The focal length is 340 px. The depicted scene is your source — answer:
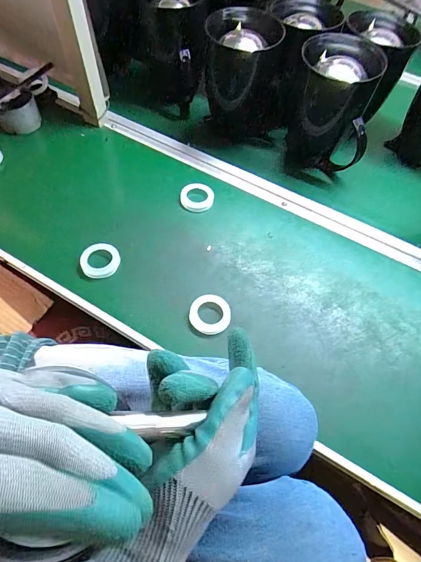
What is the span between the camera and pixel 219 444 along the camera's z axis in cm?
22.4

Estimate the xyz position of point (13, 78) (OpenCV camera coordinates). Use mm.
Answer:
(-436, -446, 759)

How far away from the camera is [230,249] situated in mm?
554

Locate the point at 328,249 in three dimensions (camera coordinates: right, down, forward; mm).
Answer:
(197, -52, 576)

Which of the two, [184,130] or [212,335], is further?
[184,130]

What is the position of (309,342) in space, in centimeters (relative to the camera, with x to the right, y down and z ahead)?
(14.1, 8.8, 49.0)

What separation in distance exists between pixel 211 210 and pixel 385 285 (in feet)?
1.011

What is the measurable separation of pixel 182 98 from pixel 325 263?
48.5 centimetres

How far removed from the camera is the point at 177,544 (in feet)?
0.673

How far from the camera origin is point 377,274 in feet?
1.813

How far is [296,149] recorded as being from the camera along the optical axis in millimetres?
680

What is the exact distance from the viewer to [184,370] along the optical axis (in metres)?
0.250

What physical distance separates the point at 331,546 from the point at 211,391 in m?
0.137

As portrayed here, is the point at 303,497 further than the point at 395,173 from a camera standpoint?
No

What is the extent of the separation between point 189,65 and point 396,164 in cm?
46.0

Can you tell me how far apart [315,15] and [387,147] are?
297 millimetres

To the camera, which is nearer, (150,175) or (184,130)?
(150,175)

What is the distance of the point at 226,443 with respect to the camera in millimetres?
227

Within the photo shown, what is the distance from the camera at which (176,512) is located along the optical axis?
0.208m

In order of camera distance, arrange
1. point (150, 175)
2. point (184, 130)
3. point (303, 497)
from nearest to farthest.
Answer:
point (303, 497)
point (150, 175)
point (184, 130)

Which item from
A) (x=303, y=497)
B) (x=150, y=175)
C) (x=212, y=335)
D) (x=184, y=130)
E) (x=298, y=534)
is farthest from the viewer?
(x=184, y=130)

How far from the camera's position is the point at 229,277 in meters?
0.535

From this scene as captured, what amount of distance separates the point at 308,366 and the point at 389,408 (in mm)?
119
